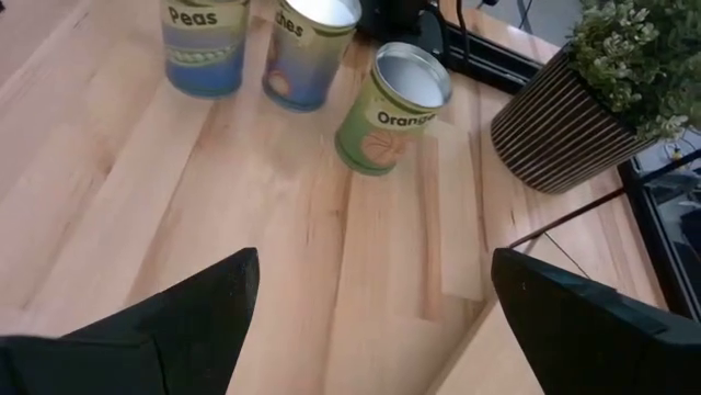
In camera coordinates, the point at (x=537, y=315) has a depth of 0.09 meters.
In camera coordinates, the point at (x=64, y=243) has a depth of 0.23 meters.
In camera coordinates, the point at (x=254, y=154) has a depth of 0.30 meters.
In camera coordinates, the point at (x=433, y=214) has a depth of 0.34 meters.
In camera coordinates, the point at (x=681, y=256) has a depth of 0.41 meters.
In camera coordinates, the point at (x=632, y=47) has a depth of 0.28 meters.
